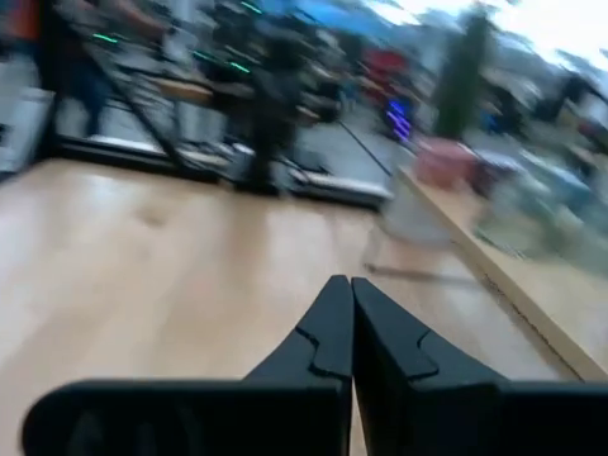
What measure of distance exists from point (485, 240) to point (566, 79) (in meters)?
4.56

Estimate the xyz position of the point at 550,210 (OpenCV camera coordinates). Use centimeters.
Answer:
(18.8, -1.3, 30.6)

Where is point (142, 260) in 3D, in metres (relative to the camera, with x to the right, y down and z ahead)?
(-0.181, 0.036, 0.463)

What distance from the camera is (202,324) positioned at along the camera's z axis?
1.253 feet

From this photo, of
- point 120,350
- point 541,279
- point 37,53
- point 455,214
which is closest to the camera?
point 541,279

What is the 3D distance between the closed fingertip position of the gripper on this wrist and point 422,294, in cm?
44.2

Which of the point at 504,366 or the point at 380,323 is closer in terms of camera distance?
the point at 380,323

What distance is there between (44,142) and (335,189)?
51.6 centimetres

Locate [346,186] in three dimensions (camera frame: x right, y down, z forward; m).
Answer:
(0.087, -0.084, 0.834)

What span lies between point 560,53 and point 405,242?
4344 mm

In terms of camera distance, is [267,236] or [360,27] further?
[360,27]

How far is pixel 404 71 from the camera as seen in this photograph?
4165 mm

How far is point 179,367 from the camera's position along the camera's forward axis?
12.89 inches

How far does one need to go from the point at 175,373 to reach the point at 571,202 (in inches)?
13.41

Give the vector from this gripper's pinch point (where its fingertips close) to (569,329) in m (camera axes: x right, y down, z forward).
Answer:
(0.126, 0.035, 0.101)

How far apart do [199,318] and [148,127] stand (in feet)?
1.43

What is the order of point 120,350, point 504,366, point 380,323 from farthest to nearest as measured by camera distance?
point 504,366 > point 120,350 > point 380,323

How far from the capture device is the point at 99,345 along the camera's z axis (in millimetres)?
334

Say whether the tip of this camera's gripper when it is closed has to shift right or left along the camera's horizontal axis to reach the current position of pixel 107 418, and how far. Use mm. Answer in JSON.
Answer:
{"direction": "left", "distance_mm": 29}

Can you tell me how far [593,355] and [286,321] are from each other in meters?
0.27

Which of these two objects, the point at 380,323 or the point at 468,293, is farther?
the point at 468,293

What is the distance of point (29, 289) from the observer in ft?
1.24

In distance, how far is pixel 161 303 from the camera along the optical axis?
0.40 meters

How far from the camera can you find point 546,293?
24.8cm

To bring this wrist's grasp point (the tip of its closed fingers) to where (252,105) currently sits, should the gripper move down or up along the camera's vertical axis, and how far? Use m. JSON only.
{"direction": "up", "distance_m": 0.189}

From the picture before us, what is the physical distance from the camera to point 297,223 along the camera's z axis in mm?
658

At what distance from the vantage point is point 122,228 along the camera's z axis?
1.712 feet
